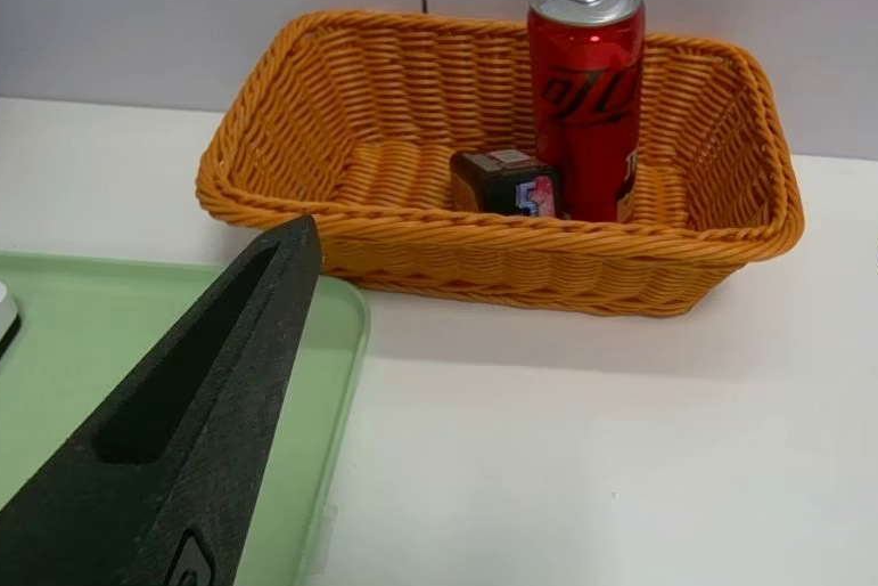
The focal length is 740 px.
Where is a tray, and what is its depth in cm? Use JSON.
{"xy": [66, 360], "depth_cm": 37.4}
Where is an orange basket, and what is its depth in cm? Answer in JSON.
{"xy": [379, 90], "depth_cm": 48.8}
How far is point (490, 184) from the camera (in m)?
0.374
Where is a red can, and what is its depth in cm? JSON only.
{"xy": [588, 10], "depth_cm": 33.8}
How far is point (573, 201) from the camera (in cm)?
40.1
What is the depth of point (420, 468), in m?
0.346
